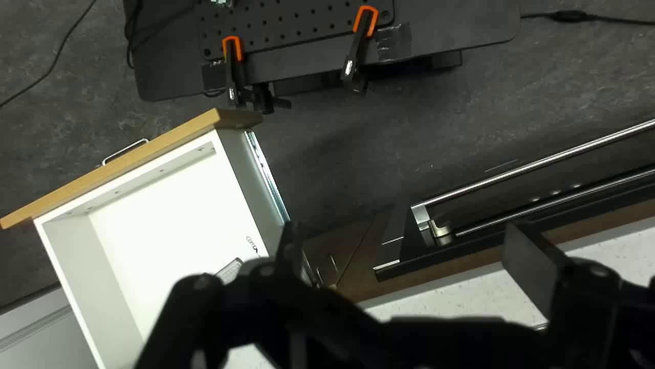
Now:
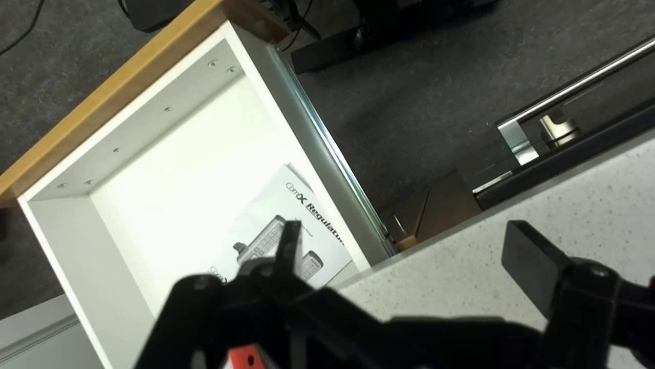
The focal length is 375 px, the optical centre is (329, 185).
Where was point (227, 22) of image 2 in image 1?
[214, 130]
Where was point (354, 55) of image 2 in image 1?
[328, 87]
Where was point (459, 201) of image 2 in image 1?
[376, 257]
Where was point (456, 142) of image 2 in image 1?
[404, 177]
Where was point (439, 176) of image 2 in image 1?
[387, 203]
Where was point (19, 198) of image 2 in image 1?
[35, 220]
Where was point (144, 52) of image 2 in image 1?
[150, 144]
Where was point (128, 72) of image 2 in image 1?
[137, 155]
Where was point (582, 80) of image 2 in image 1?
[474, 184]
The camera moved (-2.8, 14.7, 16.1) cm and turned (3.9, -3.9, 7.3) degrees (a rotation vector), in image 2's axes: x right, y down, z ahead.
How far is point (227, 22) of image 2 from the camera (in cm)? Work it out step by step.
Same point in image 1: (214, 130)
Lens distortion: small
With the camera's turn undone = (214, 130) rotated by (-3.9, 3.9, -7.3) degrees = (238, 170)
Shift in y = 170 − 22 = 148 px
Pixels from centre = 170 − 185 = -15 px
Depth = (focal length × move down − pixels from centre × move ahead) ÷ shift = (375 × 14.7 − (-15) × 16.1) ÷ 148 = (5512.5 − (-241.5)) ÷ 148 = 5754 ÷ 148 = 38.9 cm
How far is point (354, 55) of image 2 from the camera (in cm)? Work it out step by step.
Same point in image 1: (328, 87)
Lens distortion: small
With the camera's turn undone = (328, 87) rotated by (-3.9, 3.9, -7.3) degrees = (343, 113)
Shift in y = 113 − 55 = 58 px
Pixels from centre = 113 − 185 = -72 px
Depth = (focal length × move down − pixels from centre × move ahead) ÷ shift = (375 × 14.7 − (-72) × 16.1) ÷ 58 = (5512.5 − (-1159.2)) ÷ 58 = 6671.7 ÷ 58 = 115.0 cm
